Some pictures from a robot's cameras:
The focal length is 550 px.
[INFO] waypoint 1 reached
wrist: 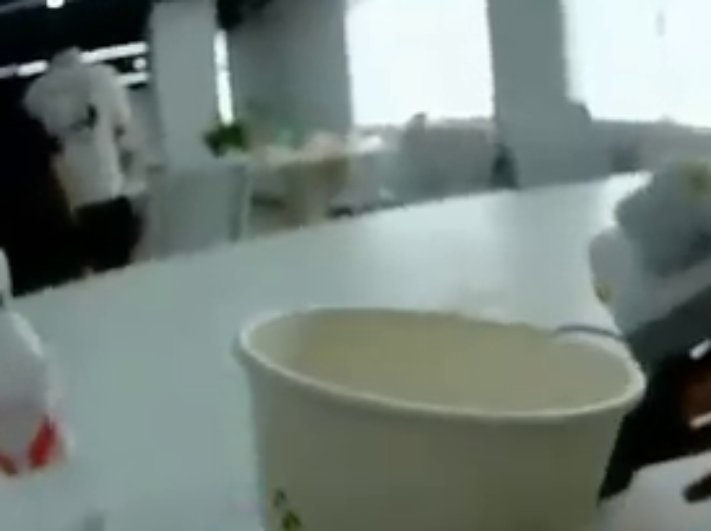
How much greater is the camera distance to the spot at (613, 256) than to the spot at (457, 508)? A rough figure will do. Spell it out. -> One hundred fifty-two millimetres.
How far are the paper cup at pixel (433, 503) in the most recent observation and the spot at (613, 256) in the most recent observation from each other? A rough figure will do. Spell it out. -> One hundred eighty-five millimetres.
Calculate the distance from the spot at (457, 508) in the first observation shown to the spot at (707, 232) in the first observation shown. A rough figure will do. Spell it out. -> One hundred seventy-five millimetres.
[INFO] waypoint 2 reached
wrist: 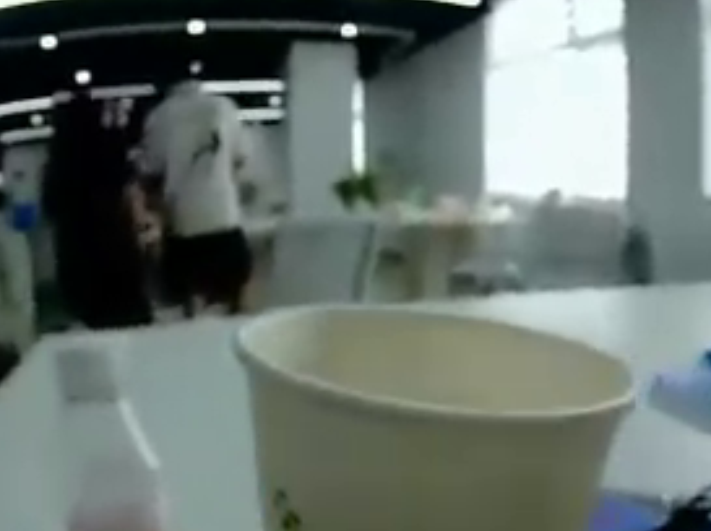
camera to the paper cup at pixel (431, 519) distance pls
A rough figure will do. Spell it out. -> Sixty-six millimetres.
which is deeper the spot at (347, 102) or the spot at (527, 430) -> The spot at (347, 102).
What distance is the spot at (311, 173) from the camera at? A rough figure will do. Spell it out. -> Five thousand six hundred sixty-six millimetres.
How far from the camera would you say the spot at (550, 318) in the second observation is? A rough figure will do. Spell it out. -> Nine hundred twenty-eight millimetres.
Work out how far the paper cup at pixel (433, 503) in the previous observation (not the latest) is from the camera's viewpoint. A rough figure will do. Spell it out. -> Sixty-seven millimetres.
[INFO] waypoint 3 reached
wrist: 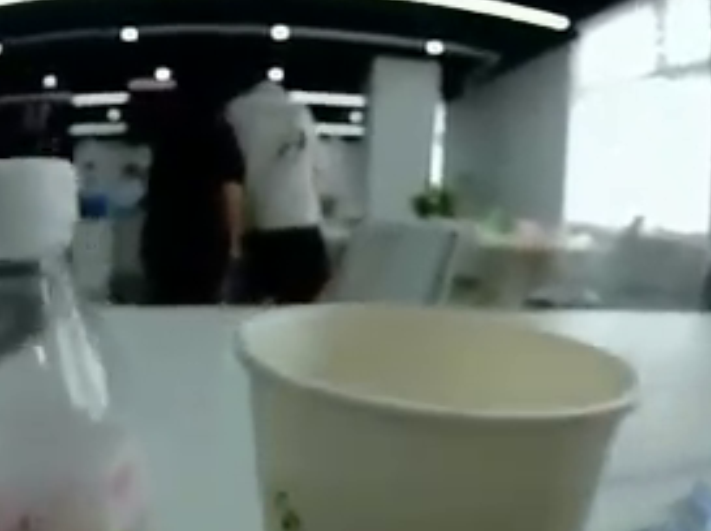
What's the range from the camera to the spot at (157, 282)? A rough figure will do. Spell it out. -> Two thousand two hundred forty-three millimetres.
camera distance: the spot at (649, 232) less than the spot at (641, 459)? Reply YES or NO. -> NO.
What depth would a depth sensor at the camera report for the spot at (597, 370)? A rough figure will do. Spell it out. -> Ninety-five millimetres.
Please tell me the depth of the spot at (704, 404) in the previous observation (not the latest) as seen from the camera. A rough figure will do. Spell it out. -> Two hundred twenty millimetres.
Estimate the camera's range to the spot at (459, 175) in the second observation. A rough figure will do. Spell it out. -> Five thousand one hundred thirty-seven millimetres.
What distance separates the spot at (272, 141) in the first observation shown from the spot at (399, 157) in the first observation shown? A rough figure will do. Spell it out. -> One thousand one hundred ninety-six millimetres.
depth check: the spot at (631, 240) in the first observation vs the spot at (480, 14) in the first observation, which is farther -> The spot at (480, 14) in the first observation.
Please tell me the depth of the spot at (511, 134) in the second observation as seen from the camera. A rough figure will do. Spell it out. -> Four thousand three hundred thirty-four millimetres.
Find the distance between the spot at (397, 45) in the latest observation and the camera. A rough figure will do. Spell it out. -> Five thousand three hundred ten millimetres.
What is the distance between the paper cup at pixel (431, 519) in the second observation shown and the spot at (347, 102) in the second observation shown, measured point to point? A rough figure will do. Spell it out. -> Five thousand nine hundred seventy-three millimetres.
